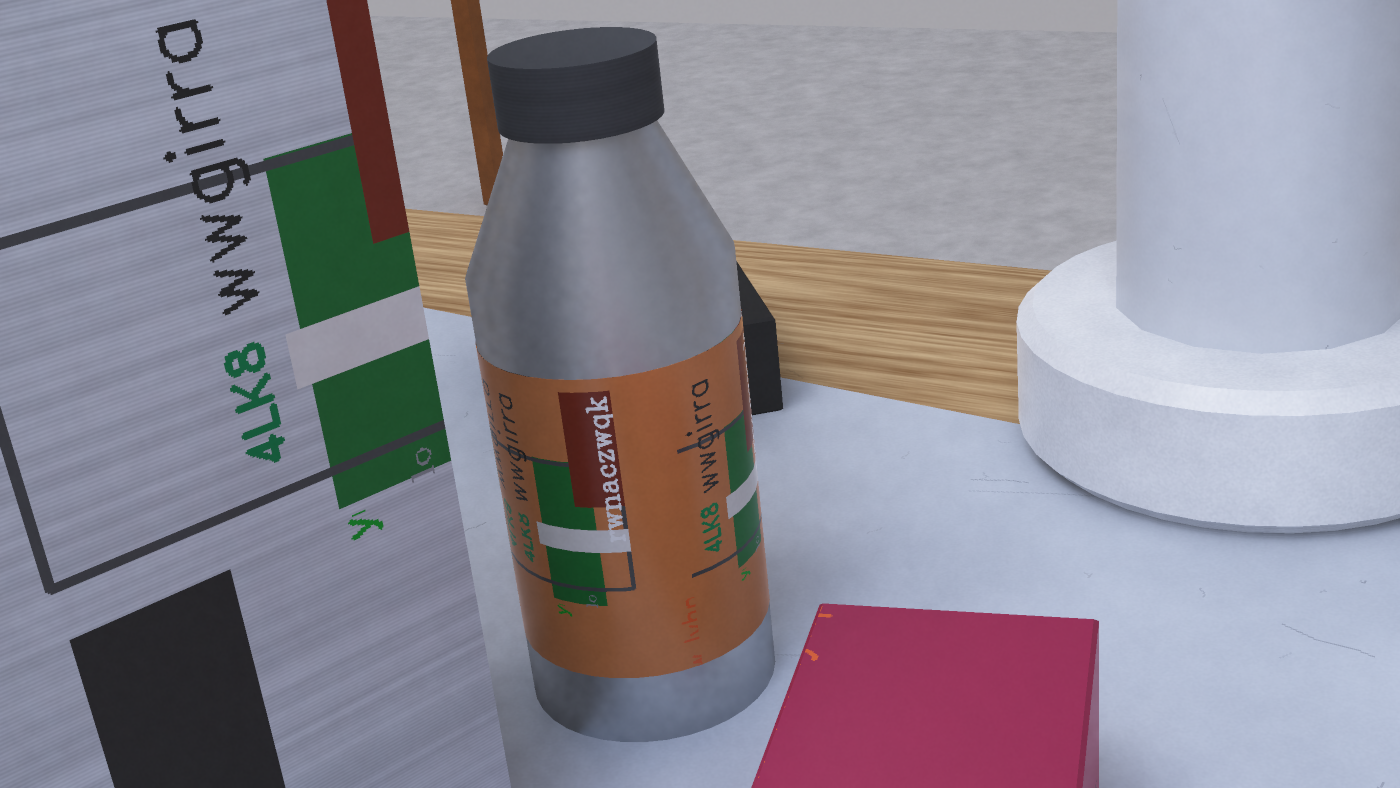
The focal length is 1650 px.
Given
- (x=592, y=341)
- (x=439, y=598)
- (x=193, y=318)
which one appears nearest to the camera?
(x=193, y=318)

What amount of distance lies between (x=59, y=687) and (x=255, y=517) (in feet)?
0.113

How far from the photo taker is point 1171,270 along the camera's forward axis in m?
0.377

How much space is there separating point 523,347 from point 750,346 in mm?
157

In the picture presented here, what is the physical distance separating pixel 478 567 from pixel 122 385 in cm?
17.9

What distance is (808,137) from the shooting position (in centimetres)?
406.7

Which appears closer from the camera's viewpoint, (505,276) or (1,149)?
(1,149)

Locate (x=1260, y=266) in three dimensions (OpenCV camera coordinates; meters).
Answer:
(0.123, -0.028, 0.364)

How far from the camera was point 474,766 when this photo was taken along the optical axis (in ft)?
0.906

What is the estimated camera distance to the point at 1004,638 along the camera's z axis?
27.0 cm

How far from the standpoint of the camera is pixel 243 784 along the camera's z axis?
247mm

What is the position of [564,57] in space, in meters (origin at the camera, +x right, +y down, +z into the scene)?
(-0.023, -0.058, 0.284)

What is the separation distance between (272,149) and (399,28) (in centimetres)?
583.1

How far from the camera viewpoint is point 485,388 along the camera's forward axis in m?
0.308

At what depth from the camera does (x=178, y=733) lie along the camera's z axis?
0.237 m

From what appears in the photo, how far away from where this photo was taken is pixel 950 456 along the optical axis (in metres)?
0.418

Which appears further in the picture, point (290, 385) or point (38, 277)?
point (290, 385)
